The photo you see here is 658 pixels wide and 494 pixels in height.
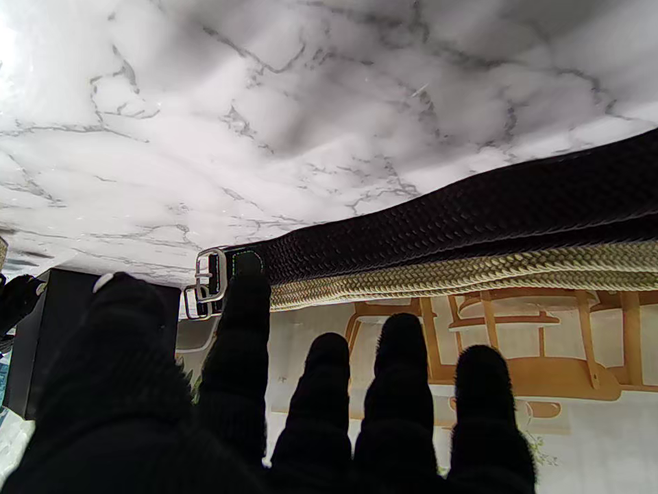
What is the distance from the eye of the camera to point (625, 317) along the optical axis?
1.812 ft

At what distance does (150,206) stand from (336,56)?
5.96 inches

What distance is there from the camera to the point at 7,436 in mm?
1940

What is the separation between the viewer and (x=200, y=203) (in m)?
0.214

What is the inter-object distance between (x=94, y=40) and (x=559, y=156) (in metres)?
0.178

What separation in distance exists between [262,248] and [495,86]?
187 mm

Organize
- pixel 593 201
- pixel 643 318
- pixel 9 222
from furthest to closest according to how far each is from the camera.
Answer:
pixel 643 318
pixel 9 222
pixel 593 201

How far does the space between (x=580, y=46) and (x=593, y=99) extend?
0.095 ft

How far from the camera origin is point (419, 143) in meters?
0.159

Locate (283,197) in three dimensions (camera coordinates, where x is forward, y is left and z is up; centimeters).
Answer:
(20.7, 2.6, 2.7)

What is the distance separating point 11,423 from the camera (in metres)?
1.948

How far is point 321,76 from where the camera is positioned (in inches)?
4.77

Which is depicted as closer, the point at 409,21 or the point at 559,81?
the point at 409,21

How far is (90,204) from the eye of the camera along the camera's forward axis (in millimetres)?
212

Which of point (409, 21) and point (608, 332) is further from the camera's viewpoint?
point (608, 332)

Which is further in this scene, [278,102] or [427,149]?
[427,149]

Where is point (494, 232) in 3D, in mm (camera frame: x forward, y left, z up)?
(173, -73, 6)

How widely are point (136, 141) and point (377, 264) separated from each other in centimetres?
13.9

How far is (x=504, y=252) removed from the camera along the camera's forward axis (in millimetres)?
196

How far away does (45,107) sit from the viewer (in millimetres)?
130

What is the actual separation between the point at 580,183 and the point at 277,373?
689mm

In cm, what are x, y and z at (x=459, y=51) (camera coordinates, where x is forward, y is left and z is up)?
(11.3, -3.7, 5.6)

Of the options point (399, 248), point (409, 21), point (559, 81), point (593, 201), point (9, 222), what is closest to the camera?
point (409, 21)
